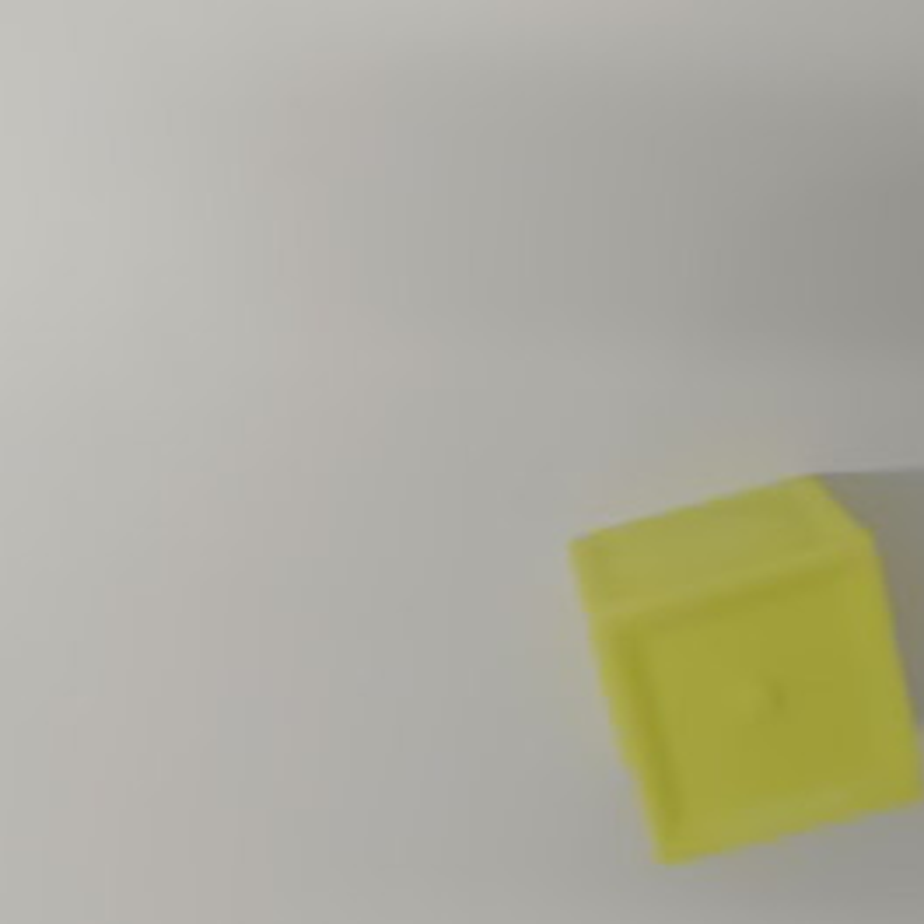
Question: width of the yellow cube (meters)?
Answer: Approx. 0.054m.

